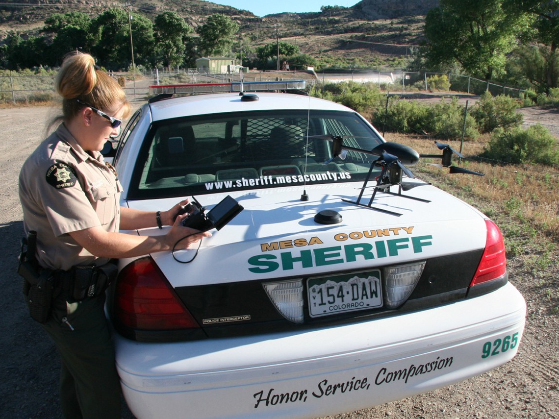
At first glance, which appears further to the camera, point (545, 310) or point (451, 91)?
point (451, 91)

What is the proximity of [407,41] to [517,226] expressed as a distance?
81.9 m

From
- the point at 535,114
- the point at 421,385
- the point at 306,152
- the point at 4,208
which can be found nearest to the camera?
the point at 421,385

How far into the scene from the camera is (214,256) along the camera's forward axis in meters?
1.83

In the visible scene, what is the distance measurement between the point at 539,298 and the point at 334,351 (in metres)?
2.53

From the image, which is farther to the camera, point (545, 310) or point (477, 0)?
point (477, 0)

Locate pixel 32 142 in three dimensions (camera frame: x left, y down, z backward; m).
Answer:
(6.49, -1.75, -12.23)

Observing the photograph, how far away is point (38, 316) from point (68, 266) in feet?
0.71

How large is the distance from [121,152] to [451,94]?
28126mm

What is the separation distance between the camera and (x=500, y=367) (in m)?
2.91

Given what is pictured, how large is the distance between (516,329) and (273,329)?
45.3 inches

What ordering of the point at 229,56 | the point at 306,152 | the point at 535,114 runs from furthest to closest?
the point at 229,56 → the point at 535,114 → the point at 306,152

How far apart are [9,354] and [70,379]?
3.71ft

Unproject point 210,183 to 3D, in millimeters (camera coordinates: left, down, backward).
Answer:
(388, -145, -2617)

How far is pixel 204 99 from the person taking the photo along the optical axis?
3.30 meters

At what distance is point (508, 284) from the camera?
91.9 inches

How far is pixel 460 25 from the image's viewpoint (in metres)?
35.3

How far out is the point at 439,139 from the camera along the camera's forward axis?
1227 cm

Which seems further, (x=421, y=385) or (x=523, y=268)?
(x=523, y=268)

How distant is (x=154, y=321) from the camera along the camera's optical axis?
1.85 metres

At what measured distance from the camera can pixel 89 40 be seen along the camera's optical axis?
64.2 metres

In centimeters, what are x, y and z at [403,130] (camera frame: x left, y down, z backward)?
(-360, -229, -1359)

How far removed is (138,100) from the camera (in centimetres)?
2656
